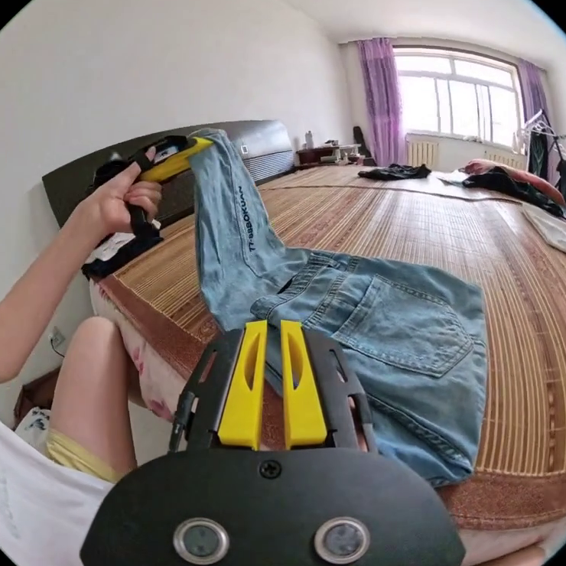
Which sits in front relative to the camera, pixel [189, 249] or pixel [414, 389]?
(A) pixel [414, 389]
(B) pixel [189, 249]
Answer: A
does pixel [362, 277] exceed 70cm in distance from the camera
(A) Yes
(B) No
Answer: B
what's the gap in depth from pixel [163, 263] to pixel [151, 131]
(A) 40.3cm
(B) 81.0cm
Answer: B
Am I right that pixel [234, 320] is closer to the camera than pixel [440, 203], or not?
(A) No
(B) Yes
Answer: B
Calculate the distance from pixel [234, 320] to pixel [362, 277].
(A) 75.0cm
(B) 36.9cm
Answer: B
